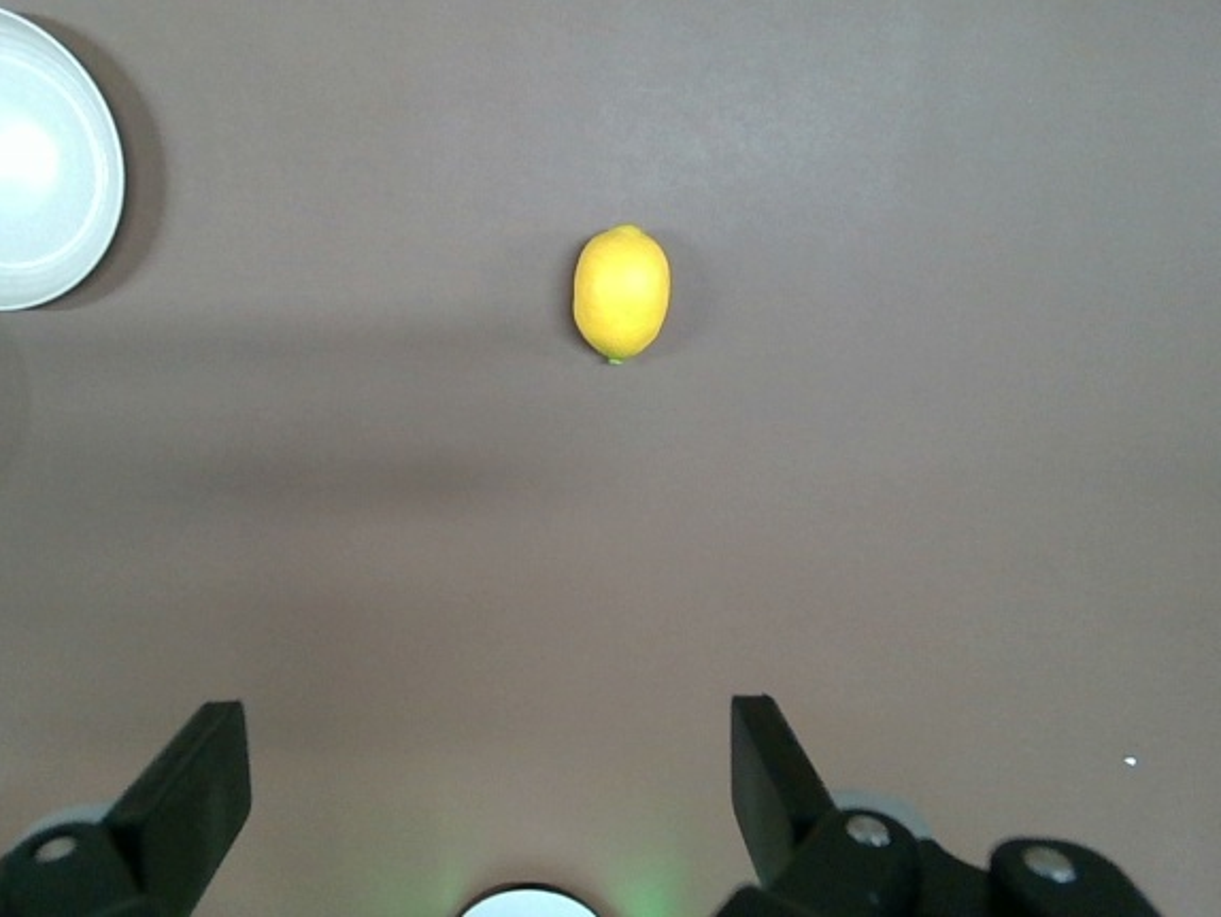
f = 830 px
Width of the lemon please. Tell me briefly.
Just about 60 mm.
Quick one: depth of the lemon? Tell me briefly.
About 517 mm.
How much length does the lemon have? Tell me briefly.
Maybe 89 mm.
